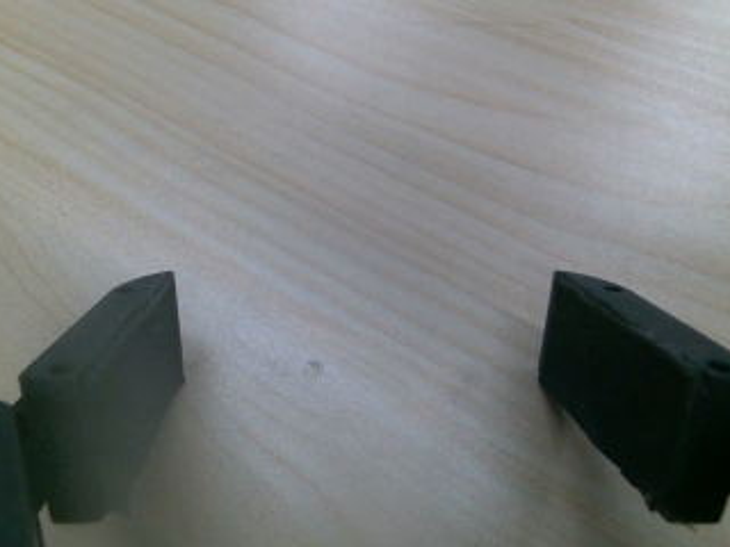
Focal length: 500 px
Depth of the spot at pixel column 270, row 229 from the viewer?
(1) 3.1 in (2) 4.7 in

2

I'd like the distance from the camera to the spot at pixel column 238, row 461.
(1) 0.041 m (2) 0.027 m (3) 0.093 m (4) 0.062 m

3

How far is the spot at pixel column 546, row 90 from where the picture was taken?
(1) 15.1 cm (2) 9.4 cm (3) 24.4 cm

1

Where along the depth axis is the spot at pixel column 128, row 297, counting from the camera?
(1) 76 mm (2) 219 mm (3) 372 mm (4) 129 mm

1

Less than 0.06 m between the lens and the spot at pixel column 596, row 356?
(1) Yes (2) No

2

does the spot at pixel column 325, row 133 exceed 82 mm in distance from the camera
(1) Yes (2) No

1

